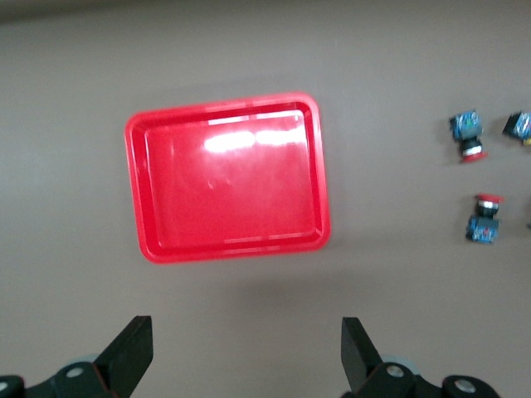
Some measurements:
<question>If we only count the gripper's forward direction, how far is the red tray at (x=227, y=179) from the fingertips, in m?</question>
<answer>0.411 m</answer>
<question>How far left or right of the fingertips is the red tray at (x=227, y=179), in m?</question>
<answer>left: 0.062 m</answer>
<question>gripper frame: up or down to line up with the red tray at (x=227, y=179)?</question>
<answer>up</answer>
